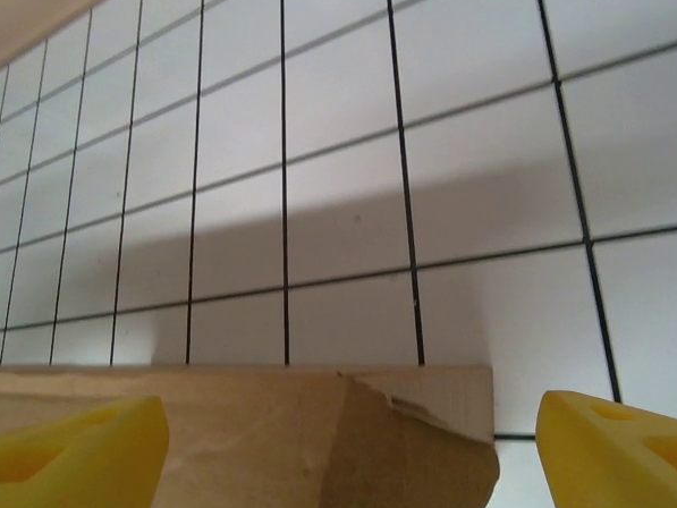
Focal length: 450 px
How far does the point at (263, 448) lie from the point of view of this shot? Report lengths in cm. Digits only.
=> 11.9
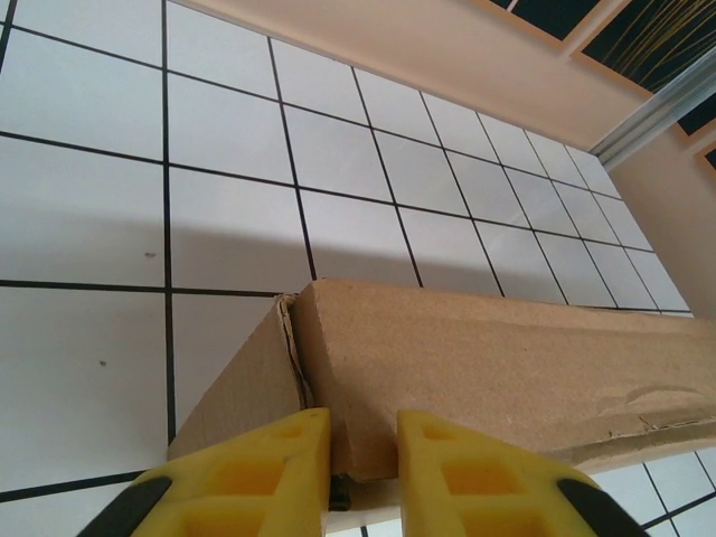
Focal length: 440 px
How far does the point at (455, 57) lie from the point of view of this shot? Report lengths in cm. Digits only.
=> 56.9
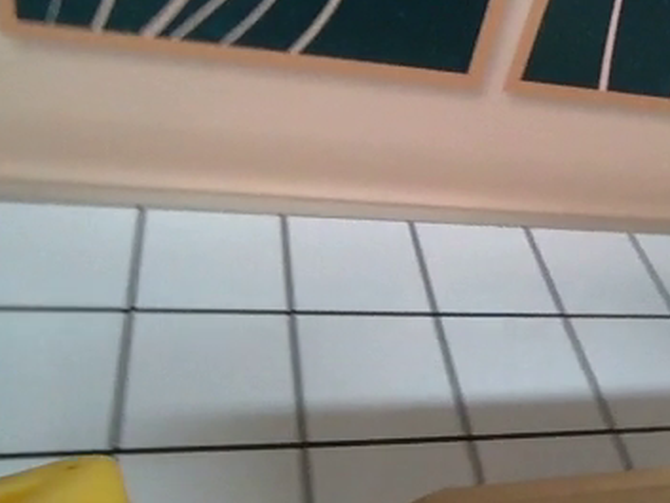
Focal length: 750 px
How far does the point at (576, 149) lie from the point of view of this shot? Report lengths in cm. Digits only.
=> 61.1
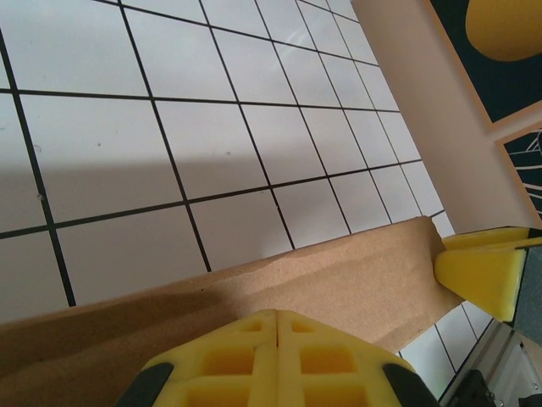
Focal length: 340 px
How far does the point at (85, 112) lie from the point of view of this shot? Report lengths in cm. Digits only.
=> 25.6
